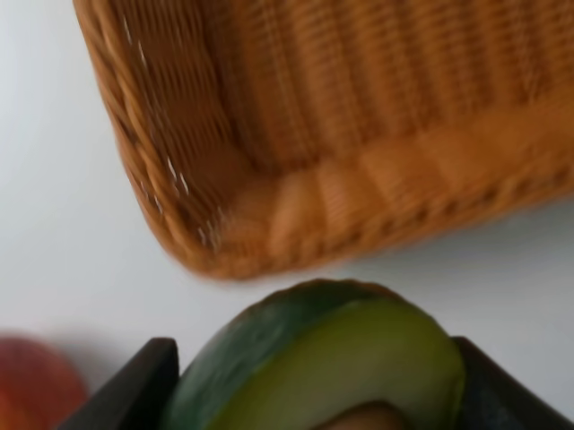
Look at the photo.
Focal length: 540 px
real distance the avocado @ (336, 354) to the surface at (443, 355) - 2.4 cm
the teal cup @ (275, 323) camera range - can't see any teal cup
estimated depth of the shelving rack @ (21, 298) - not in the image
